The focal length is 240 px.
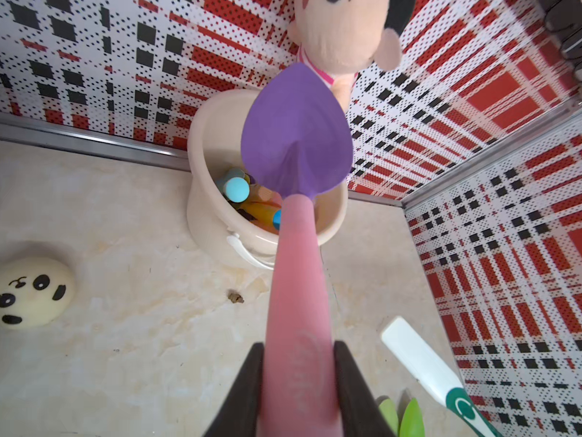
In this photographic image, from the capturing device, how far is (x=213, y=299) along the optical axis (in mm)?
381

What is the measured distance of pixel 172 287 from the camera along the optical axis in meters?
0.360

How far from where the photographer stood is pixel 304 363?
0.071 metres

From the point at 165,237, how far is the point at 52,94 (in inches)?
9.52

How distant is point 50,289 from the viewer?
0.265 m

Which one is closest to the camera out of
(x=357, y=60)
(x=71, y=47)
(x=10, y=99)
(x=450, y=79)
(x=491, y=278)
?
(x=357, y=60)

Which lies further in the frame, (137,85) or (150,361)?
(137,85)

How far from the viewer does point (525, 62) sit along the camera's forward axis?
404mm

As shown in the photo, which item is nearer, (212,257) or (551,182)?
(212,257)

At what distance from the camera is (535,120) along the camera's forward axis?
1.784 ft

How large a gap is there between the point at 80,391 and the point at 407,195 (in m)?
0.839

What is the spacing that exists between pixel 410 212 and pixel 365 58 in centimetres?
70.0

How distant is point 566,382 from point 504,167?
459 millimetres

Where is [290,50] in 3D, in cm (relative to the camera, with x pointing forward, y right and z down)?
(34.4, 0.0, -22.2)

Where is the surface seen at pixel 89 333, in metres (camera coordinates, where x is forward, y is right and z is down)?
(0.297, -0.238, 0.127)

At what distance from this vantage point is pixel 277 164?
0.474 feet

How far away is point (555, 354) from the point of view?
515 millimetres

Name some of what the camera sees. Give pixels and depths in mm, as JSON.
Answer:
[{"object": "purple trowel", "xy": [298, 139], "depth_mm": 146}]
